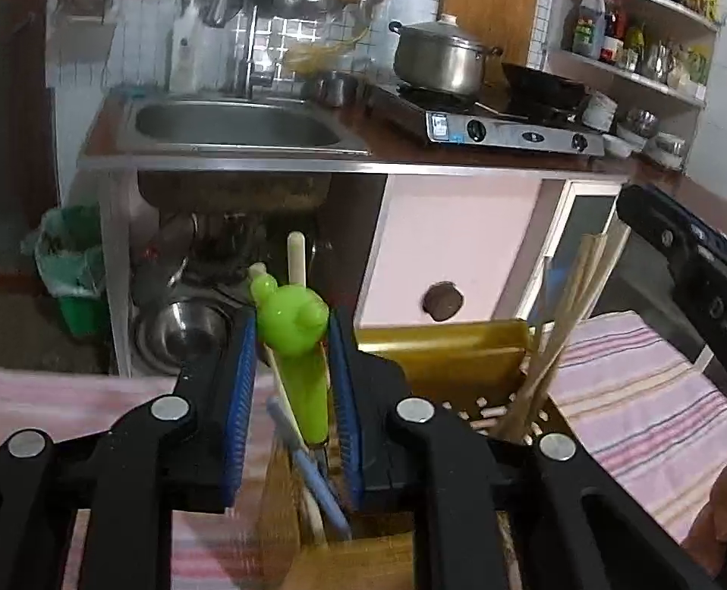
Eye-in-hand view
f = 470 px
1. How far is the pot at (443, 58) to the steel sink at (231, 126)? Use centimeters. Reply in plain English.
Roughly 54.7 cm.
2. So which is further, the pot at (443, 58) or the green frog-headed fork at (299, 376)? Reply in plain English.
Farther: the pot
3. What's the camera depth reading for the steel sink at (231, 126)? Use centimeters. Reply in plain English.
I'd say 96.0 cm.
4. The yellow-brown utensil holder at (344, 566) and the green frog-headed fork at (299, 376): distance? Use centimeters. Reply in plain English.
Somewhere around 10.2 cm.
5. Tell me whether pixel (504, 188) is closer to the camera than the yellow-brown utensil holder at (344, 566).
no
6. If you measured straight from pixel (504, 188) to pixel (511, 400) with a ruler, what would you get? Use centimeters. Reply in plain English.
approx 104.5 cm
